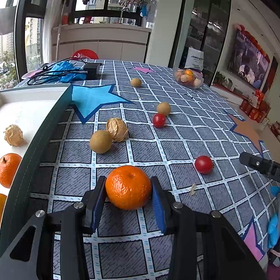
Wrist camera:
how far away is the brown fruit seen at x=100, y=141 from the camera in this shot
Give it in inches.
5.3 inches
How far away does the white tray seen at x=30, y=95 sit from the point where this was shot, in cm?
19.3 centimeters
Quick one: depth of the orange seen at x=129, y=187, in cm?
9.1 centimeters
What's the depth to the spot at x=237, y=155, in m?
0.204 meters
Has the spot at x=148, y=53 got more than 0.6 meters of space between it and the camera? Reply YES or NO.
YES
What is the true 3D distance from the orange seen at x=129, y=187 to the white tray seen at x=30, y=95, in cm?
27.3 centimeters
